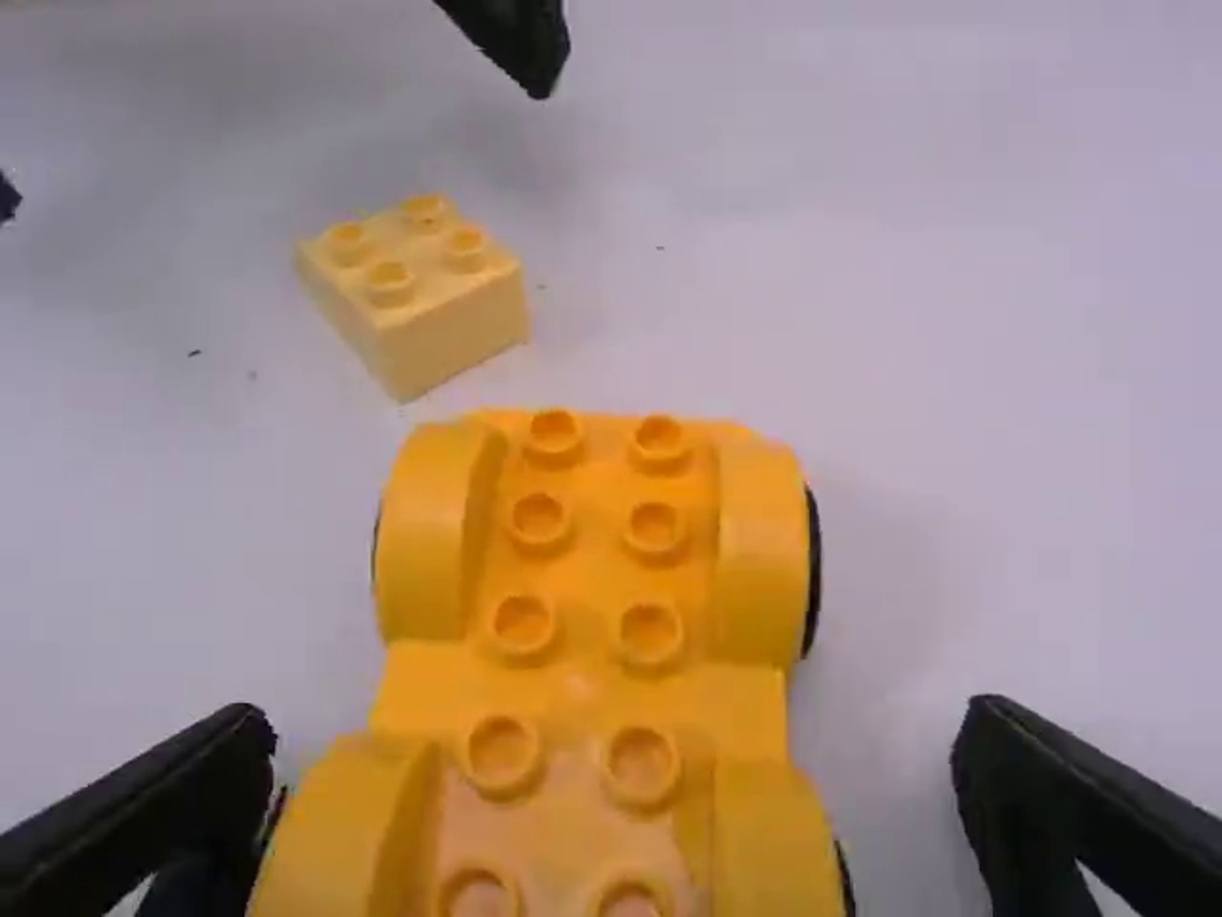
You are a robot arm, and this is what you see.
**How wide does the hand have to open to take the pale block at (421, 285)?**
It's about 1.5 in across.

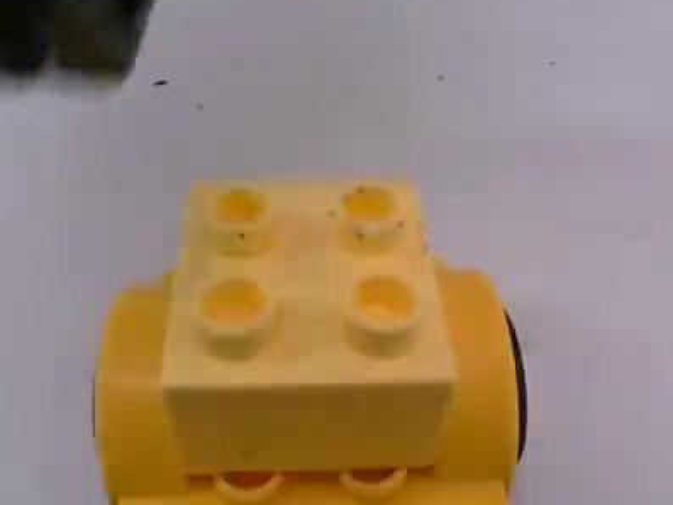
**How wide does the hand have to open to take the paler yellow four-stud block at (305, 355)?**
It's about 1.3 in across.

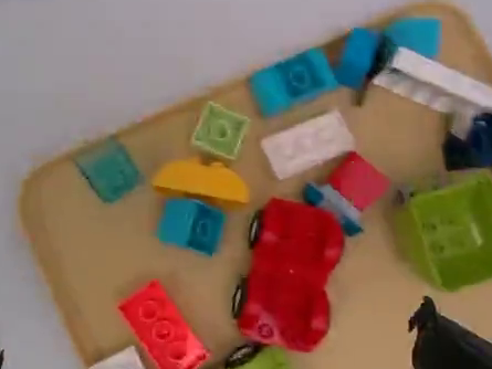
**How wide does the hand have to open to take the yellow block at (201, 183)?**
It's about 0.9 in across.

